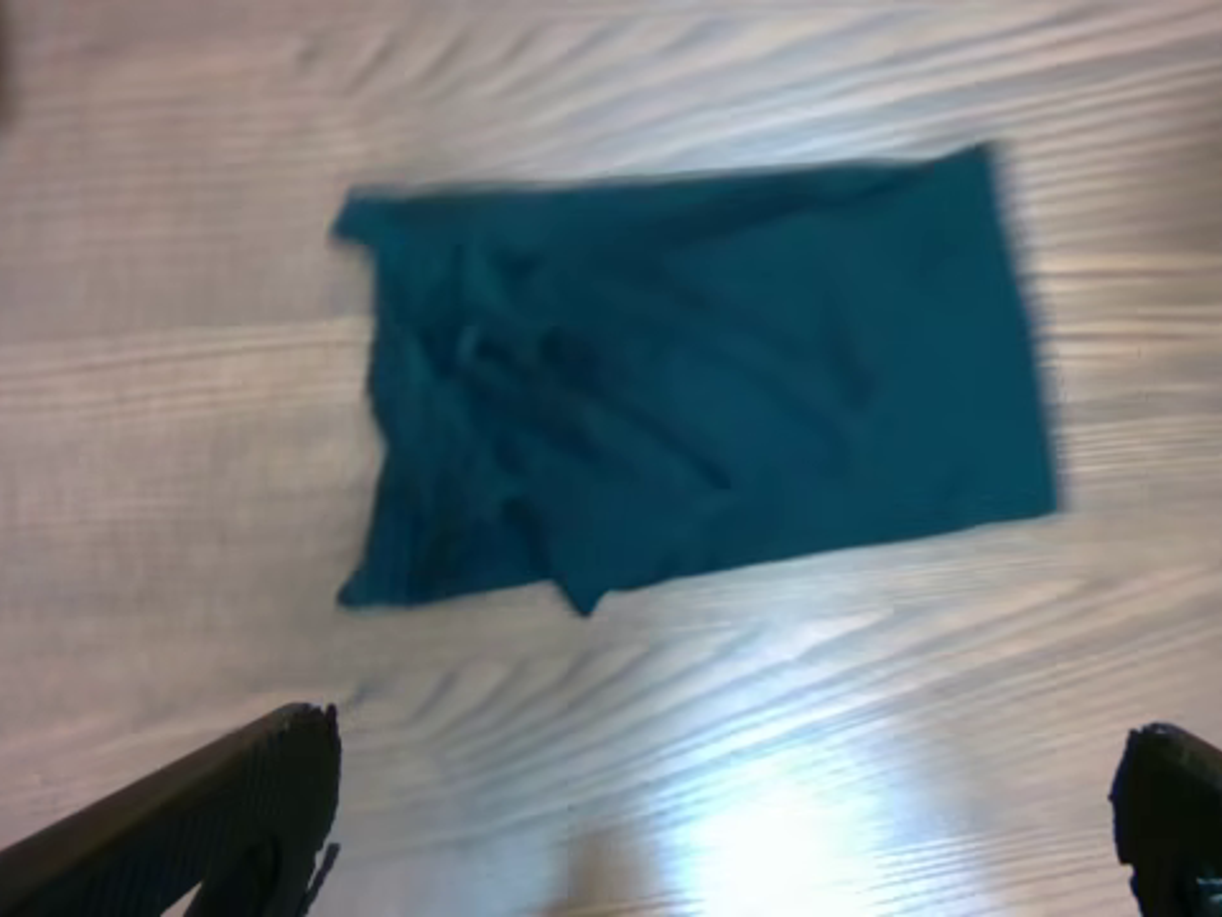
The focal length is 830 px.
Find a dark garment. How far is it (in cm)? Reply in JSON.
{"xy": [706, 368], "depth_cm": 37.7}
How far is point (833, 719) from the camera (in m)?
0.403
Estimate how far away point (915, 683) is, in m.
0.408
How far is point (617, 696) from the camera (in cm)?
38.8
